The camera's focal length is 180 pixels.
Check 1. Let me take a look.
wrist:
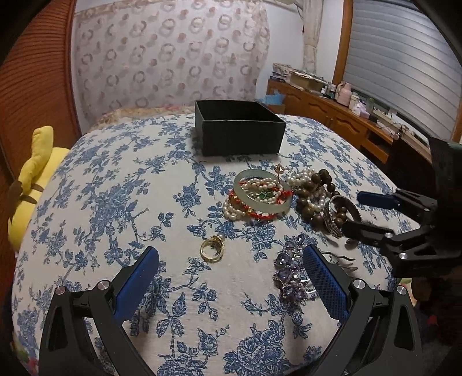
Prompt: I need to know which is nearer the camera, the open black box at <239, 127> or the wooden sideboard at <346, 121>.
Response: open black box

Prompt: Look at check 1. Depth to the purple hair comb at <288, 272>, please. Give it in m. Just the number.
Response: 0.129

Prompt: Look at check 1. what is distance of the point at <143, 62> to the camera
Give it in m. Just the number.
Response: 1.347

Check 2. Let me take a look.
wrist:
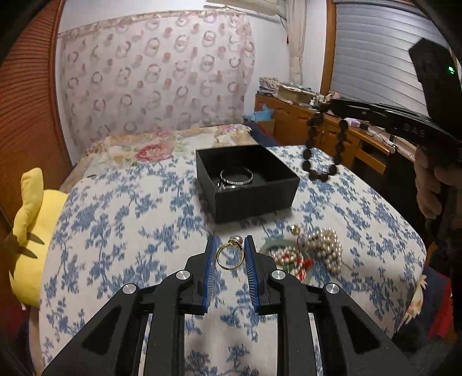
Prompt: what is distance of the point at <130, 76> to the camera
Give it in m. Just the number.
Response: 1.351

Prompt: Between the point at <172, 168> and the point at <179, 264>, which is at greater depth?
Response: point at <172, 168>

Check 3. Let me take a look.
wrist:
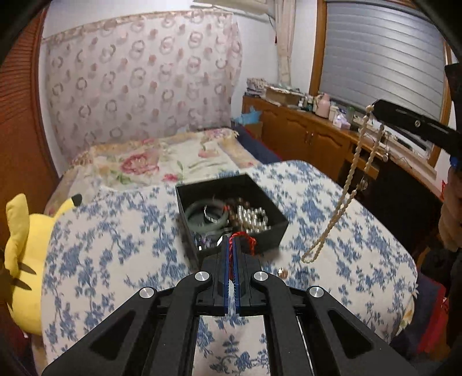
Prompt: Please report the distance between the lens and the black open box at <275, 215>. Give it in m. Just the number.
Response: 0.255

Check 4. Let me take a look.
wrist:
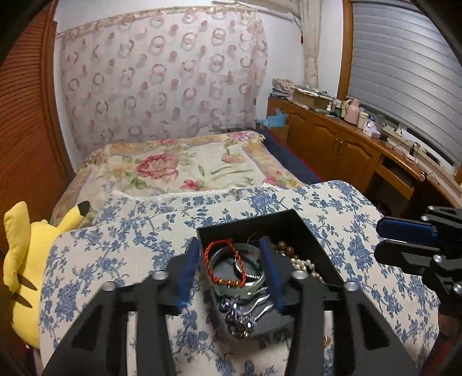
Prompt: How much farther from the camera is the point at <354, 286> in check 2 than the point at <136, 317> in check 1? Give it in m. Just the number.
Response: 0.069

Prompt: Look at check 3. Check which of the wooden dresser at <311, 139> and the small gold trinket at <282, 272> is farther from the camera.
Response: wooden dresser

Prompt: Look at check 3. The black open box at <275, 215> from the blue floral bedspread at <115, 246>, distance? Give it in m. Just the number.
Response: 0.254

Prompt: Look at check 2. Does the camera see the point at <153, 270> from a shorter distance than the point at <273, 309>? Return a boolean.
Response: false

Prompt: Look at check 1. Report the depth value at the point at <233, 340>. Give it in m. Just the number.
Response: 0.095

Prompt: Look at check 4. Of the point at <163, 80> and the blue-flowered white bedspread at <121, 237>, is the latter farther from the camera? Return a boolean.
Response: false

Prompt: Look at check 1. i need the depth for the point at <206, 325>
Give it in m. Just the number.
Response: 0.102

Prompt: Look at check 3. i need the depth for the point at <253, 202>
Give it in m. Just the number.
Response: 0.308

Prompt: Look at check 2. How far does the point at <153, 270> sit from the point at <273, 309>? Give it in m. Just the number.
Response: 0.163

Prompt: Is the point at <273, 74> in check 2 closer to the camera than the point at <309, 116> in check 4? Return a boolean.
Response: false

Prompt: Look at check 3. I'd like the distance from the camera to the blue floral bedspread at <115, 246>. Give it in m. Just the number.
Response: 0.230

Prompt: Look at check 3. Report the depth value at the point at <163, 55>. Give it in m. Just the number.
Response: 1.336

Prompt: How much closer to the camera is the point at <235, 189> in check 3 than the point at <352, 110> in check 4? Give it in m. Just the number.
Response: 0.851

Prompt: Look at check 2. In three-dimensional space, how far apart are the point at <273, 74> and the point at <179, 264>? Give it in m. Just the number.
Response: 2.579

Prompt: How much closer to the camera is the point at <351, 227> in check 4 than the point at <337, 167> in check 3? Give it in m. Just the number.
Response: 0.957

